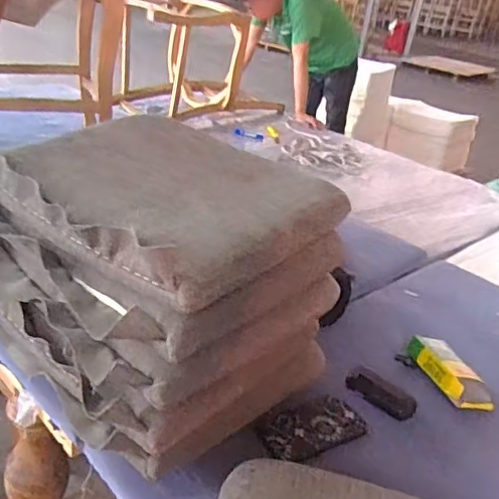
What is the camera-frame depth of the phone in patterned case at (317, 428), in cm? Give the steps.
Edge pixels: (263, 446), (352, 408)
Physical span across the line of sight ≈ 13.9 cm
Apparent span = √((352 - 263)² + (446 - 408)²) = 97 px
Focal length ≈ 560 px
Depth = focal length · physical span / apparent span = 560 · 13.9 / 97 = 80.2 cm
